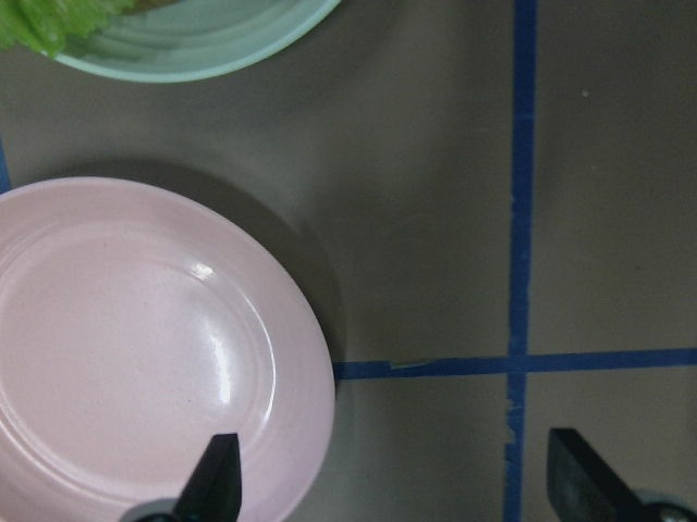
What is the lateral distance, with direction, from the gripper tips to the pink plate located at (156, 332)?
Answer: 10.9 centimeters left, roughly.
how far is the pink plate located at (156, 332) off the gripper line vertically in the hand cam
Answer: Approximately 1.3 centimeters up.
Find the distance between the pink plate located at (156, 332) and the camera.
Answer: 24.8 centimeters or so.
